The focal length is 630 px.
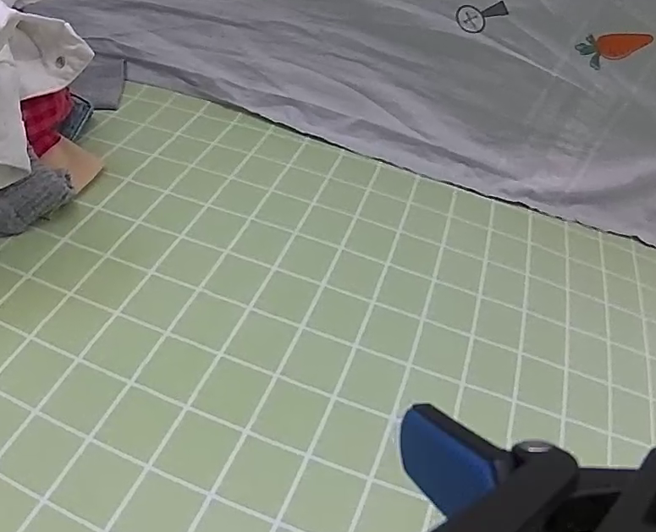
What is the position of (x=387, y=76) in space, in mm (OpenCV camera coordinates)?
(64, -188, 610)

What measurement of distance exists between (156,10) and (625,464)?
0.632m

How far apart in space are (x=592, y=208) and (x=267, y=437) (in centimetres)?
41.2

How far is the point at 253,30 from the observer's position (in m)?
0.628

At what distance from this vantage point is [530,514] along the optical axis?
73 mm

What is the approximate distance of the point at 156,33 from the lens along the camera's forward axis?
65.0 centimetres

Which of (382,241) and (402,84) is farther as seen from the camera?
(402,84)

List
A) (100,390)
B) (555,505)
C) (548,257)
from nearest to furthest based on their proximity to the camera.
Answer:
1. (555,505)
2. (100,390)
3. (548,257)

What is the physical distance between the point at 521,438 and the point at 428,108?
34.8cm

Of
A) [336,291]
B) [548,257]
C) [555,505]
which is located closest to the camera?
[555,505]

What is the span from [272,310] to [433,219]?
0.622 ft

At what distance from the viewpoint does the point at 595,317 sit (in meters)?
0.487

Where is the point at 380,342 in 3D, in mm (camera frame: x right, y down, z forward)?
(37, 52, 428)

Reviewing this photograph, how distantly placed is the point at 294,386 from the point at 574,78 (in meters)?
0.390

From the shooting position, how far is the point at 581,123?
56.9cm

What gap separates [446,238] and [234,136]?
0.754 ft

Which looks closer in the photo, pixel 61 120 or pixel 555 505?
pixel 555 505

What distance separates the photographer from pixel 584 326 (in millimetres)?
476

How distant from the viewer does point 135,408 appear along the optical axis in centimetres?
35.0

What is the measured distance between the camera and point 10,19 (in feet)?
1.122

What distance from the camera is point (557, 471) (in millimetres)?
83

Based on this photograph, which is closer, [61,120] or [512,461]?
[512,461]

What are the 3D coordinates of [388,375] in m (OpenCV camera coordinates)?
(0.041, 0.071, 0.408)
